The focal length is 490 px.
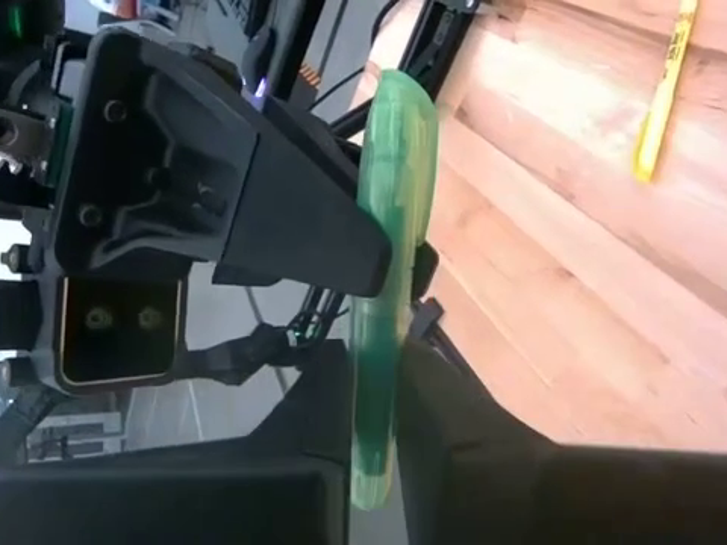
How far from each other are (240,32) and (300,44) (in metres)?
0.199

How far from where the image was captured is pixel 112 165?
107 millimetres

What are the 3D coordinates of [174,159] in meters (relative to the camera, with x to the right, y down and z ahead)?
(-0.044, -0.026, 0.111)

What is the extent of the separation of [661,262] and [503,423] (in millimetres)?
374

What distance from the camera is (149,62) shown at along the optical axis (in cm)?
10.4

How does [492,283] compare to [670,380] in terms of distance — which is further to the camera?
[492,283]

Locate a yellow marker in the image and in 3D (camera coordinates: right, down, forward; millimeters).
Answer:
[662,93], at (223, -134, 389)

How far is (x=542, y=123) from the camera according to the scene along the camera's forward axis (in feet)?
1.561

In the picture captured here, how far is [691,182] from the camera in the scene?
14.62 inches

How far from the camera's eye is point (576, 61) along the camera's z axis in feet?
1.481

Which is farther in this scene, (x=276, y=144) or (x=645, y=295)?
(x=645, y=295)

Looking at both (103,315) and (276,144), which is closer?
(276,144)

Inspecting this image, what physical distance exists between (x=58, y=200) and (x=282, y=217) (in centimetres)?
5.4

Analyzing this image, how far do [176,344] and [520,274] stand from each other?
1.272 ft

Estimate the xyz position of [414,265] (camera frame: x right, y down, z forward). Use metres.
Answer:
(0.010, -0.001, 0.101)

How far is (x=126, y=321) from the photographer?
0.157m

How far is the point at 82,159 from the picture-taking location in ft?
0.337

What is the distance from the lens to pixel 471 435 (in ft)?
0.214
